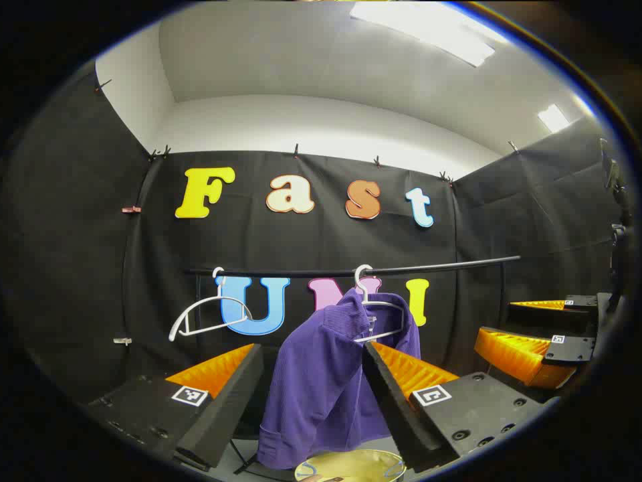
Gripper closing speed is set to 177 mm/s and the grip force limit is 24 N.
### How far off is the black rail at pixel <434, 267> from the purple jacket at pixel <313, 395>?
16 in

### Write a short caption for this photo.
Robot gripper facing a garment on a clothes rail

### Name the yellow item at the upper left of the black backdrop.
A yellow letter F

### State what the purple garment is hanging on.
The purple garment is on a white hanger hooked over a black rail.

### depth of point <164, 129>
53 in

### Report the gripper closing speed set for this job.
177 mm/s

### Depth estimate for the black rail at pixel <434, 267>, please.
17 in

